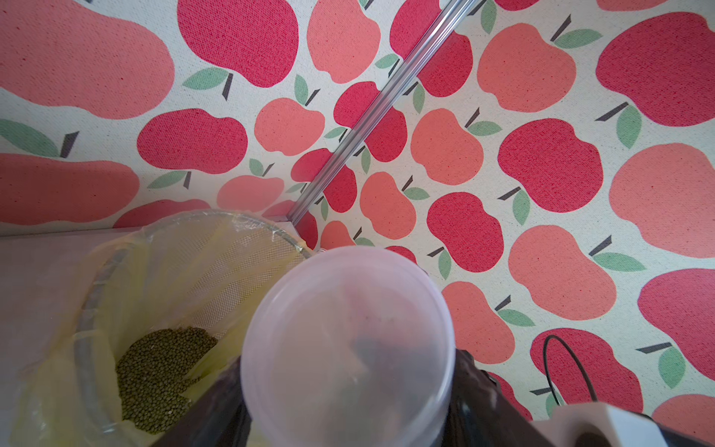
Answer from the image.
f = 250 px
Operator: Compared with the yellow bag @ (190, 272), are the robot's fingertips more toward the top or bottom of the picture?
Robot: Bottom.
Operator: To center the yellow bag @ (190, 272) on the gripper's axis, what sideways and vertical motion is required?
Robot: Left: 199 mm; down: 105 mm.
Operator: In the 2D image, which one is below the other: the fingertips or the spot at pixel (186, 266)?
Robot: The fingertips.
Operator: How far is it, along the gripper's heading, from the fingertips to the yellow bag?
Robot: 184 mm.
